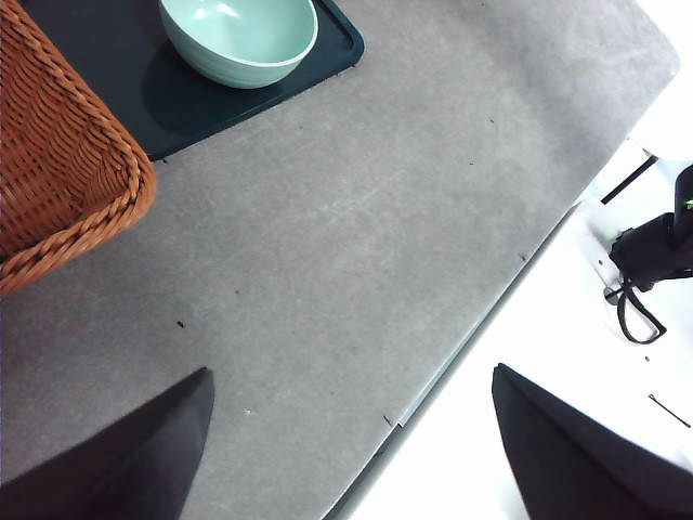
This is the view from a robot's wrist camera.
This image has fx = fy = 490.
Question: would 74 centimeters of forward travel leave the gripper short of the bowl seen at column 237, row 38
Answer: Nope

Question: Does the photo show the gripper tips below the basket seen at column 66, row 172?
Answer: Yep

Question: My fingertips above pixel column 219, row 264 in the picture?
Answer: Nope

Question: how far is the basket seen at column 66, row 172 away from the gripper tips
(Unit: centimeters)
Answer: 27.1

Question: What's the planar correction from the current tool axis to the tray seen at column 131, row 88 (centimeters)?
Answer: left: 16.6, up: 6.2

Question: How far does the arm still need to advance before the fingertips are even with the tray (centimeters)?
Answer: 28.1

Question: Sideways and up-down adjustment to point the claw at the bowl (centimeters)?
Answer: left: 10.2, up: 10.1

